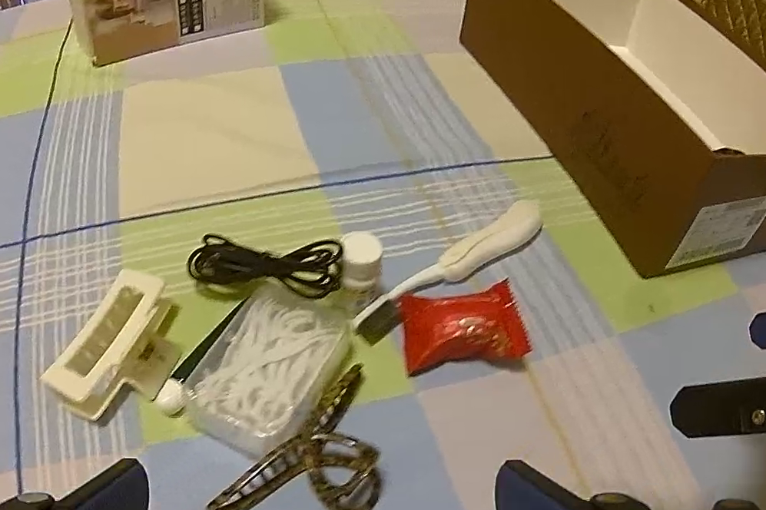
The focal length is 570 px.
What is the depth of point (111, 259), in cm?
35.7
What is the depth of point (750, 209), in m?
0.329
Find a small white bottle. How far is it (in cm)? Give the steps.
Position in the image: (361, 248)
Edge pixels: (361, 310), (362, 232)
Size in pixels = sqrt((362 - 361)**2 + (310 - 232)**2) = 78 px
Actual size ~ 4.5 cm
Depth = focal length * actual size / size in pixels = 570 * 4.5 / 78 = 32.9 cm
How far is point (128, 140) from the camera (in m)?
0.426
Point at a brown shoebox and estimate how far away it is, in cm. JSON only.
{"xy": [685, 144], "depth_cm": 29.4}
